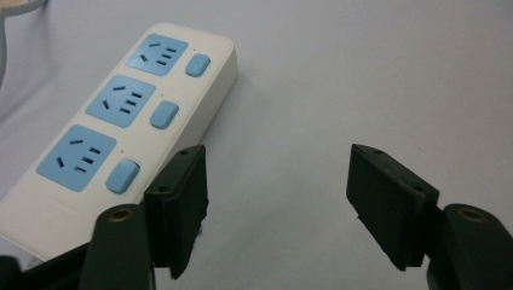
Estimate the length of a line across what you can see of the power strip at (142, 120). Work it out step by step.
Real span ≈ 16.4 cm
Edges: (30, 252), (215, 35)
Span in the image = √((215 - 30)² + (252 - 35)²) = 285 px
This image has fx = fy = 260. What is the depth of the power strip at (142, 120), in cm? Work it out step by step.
Depth = focal length · real span / span in the image = 260 · 16.4 / 285 = 15.0 cm
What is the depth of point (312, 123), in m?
0.184
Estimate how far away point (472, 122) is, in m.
0.179
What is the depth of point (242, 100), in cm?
19.6
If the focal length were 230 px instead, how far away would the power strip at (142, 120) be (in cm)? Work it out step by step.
Depth = focal length · real span / span in the image = 230 · 16.4 / 285 = 13.2 cm
